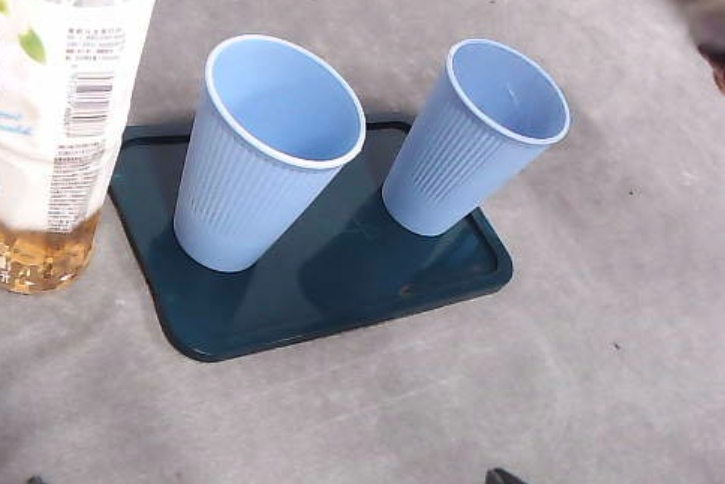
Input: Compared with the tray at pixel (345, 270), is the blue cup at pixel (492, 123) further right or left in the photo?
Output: right
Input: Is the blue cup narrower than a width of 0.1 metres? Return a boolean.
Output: True
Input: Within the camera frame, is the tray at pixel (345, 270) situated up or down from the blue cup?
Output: down
